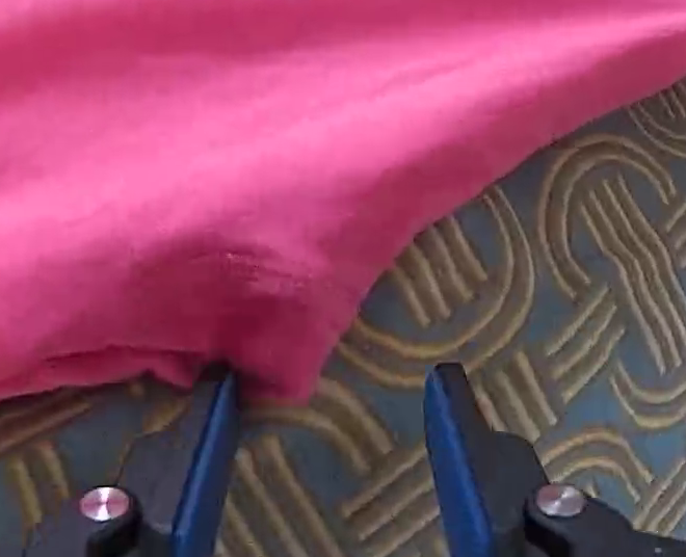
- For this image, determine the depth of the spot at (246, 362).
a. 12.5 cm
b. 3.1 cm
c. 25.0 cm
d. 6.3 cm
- a
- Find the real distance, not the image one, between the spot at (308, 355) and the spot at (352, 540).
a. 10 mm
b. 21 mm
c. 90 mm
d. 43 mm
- d
